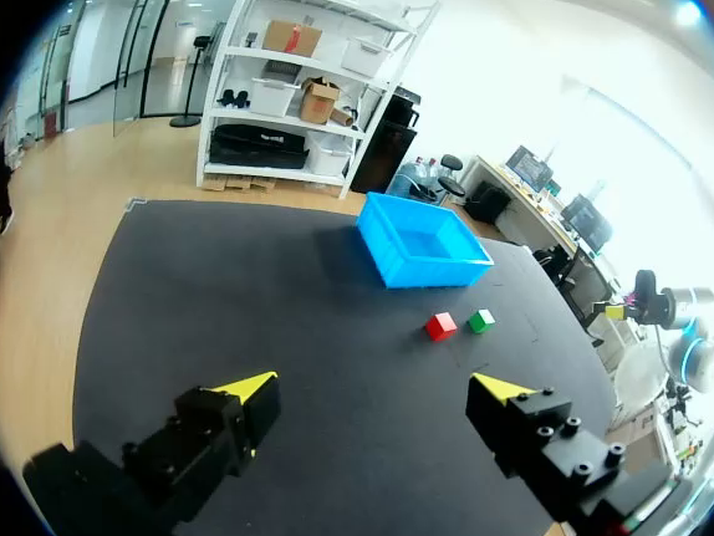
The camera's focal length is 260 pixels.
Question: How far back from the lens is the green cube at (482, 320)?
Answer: That's 0.397 meters.

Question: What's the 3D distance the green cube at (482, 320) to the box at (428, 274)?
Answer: Somewhere around 0.122 meters.

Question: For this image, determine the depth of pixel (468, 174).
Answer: I'd estimate 2.647 meters.

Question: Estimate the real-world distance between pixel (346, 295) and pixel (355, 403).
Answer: Looks like 0.153 meters.

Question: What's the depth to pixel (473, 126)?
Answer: It's about 2.246 meters away.

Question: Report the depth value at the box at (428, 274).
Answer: 0.408 meters.

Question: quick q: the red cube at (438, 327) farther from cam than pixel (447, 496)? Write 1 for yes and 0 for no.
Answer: 1

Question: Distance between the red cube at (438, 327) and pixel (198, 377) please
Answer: 0.312 meters

